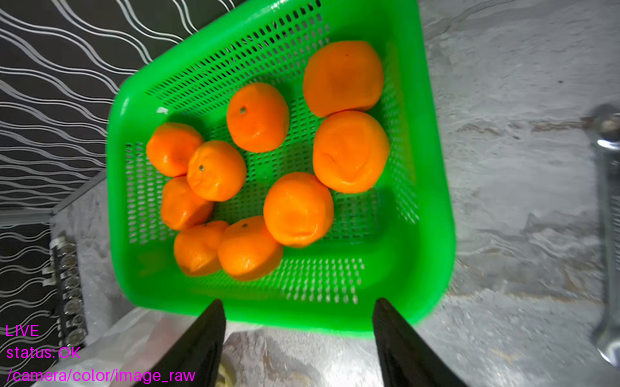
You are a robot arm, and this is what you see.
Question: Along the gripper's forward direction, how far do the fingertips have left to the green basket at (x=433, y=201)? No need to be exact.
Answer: Approx. 59 mm.

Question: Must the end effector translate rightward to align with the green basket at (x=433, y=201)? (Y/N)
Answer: Y.

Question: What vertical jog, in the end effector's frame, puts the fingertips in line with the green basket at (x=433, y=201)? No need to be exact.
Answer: 20 mm up.

